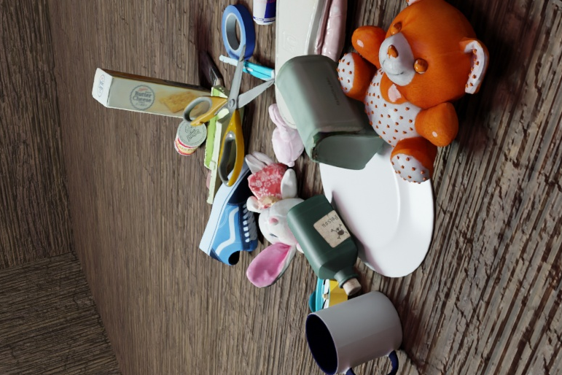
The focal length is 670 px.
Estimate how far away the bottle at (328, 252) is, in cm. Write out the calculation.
Edges: (302, 202), (357, 295)
Actual span parallel to the image plane ≈ 14.1 cm
Span in pixels = √((357 − 302)² + (295 − 202)²) = 108 px
Distance from the camera = focal length × actual span ÷ span in pixels = 670 × 14.1 ÷ 108 = 87.5 cm
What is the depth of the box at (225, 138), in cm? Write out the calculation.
Edges: (212, 87), (212, 204)
Actual span parallel to the image plane ≈ 20.6 cm
Span in pixels = 204 − 87 = 117 px
Distance from the camera = focal length × actual span ÷ span in pixels = 670 × 20.6 ÷ 117 = 118.0 cm
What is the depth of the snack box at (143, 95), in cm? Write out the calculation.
Edges: (94, 73), (210, 95)
Actual span parallel to the image plane ≈ 21.7 cm
Span in pixels = √((210 − 94)² + (95 − 73)²) = 118 px
Distance from the camera = focal length × actual span ÷ span in pixels = 670 × 21.7 ÷ 118 = 123.2 cm
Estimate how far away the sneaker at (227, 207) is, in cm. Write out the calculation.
Edges: (245, 162), (214, 259)
Actual span parallel to the image plane ≈ 18.0 cm
Span in pixels = √((245 − 214)² + (259 − 162)²) = 102 px
Distance from the camera = focal length × actual span ÷ span in pixels = 670 × 18.0 ÷ 102 = 118.2 cm
